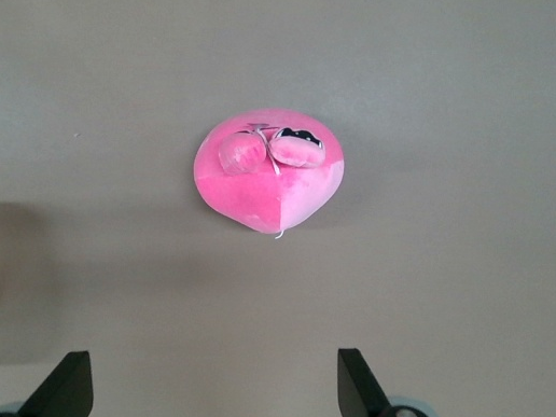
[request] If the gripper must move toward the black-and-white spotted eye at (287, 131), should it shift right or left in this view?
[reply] right
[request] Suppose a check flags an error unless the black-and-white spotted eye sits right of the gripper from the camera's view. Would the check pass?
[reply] yes
